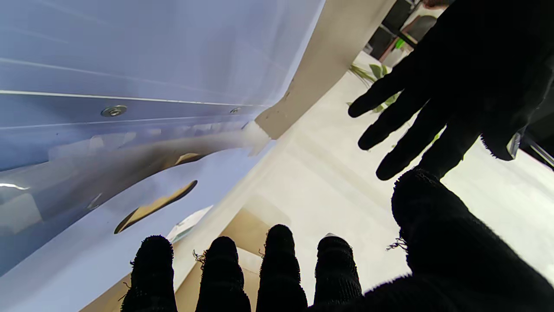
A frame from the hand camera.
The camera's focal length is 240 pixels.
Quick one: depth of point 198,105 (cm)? 18.9 centimeters
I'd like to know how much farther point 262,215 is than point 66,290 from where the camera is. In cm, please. 37.7 centimeters
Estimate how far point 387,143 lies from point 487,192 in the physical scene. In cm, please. 36.4 centimeters
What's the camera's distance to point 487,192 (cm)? 76.3 centimeters
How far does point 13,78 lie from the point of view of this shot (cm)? 8.0 centimeters
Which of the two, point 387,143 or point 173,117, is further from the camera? Point 387,143
